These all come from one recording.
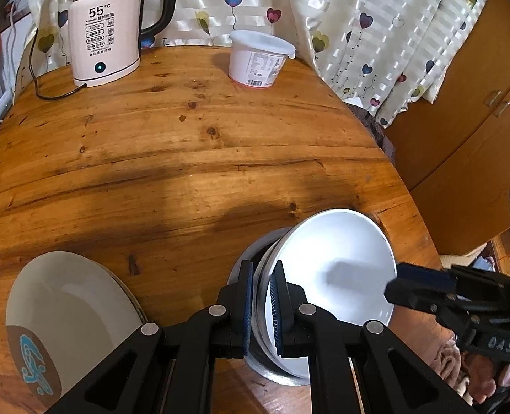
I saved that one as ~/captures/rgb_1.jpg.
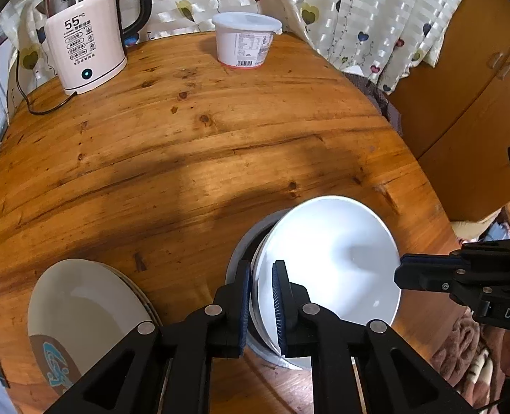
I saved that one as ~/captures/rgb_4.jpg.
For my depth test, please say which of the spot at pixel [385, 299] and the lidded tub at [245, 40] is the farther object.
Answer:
Of the spot at pixel [385, 299] and the lidded tub at [245, 40], the one sitting further away is the lidded tub at [245, 40].
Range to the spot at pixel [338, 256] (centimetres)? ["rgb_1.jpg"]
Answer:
Along the camera's viewing axis, the spot at pixel [338, 256] is 15.7 centimeters out.
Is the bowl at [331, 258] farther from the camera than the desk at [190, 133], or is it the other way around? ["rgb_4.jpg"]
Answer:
Of the bowl at [331, 258] and the desk at [190, 133], the one with the larger depth is the desk.
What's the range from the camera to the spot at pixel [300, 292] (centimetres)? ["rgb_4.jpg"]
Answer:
The z-distance from the camera to the spot at pixel [300, 292] is 9.1 centimeters.
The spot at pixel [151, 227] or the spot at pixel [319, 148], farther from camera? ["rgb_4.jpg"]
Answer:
From the camera's viewpoint, the farther of the spot at pixel [151, 227] and the spot at pixel [319, 148] is the spot at pixel [319, 148].
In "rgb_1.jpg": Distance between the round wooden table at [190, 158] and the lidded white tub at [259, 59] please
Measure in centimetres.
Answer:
Taking depth into account, the round wooden table at [190, 158] and the lidded white tub at [259, 59] are 21.2 centimeters apart.
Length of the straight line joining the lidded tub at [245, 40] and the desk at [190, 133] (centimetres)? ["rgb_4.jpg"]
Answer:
The actual distance between the lidded tub at [245, 40] and the desk at [190, 133] is close to 18.7 centimeters.
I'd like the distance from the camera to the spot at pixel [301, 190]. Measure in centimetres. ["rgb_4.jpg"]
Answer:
The image puts the spot at pixel [301, 190] at a depth of 23.5 centimeters.
